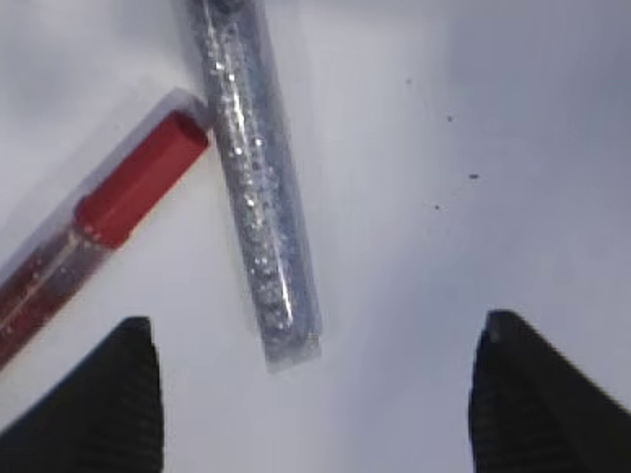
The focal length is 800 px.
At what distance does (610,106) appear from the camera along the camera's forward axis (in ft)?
0.602

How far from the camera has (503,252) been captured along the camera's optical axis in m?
0.201

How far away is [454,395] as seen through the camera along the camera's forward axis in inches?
8.73

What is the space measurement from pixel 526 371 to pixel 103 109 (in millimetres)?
117

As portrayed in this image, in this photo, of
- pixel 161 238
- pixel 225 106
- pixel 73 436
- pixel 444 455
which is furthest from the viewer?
pixel 444 455

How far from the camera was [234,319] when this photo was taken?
20.6cm

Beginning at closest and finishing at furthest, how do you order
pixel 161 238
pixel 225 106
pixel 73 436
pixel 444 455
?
pixel 73 436, pixel 225 106, pixel 161 238, pixel 444 455

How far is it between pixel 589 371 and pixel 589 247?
0.039 m

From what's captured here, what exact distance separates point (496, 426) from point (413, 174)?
0.090m

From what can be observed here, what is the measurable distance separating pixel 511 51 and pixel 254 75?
0.192 feet

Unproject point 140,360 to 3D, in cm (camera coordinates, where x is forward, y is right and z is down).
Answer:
(10.4, -2.2, 1.6)

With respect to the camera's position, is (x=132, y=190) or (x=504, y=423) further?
(x=132, y=190)

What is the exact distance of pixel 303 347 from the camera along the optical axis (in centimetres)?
20.4

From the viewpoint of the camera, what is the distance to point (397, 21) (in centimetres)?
17.2

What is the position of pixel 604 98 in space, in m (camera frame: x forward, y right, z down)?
(0.183, 0.067, -0.032)

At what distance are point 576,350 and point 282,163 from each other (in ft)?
0.321

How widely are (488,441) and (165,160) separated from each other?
0.094 meters

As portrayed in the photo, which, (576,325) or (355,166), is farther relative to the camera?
(576,325)

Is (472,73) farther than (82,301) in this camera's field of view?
No

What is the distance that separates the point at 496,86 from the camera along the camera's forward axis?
18.0 cm

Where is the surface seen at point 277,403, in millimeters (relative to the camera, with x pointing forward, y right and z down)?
(220, -10, 45)

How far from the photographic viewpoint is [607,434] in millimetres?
85

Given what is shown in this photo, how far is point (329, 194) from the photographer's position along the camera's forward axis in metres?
0.191
